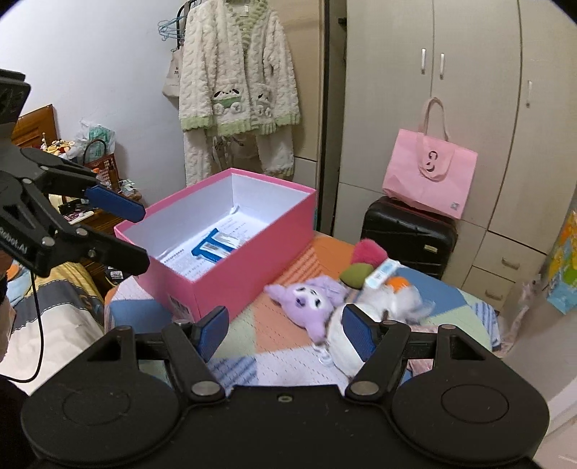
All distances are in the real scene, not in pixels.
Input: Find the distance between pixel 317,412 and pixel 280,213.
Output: 49.4 cm
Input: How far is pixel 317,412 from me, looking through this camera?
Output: 4.8 cm
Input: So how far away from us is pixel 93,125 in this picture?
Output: 100.6 cm
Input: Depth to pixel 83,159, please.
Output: 100.2 cm
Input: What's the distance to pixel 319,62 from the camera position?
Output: 102.2 cm
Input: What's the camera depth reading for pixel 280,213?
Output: 53.0 cm
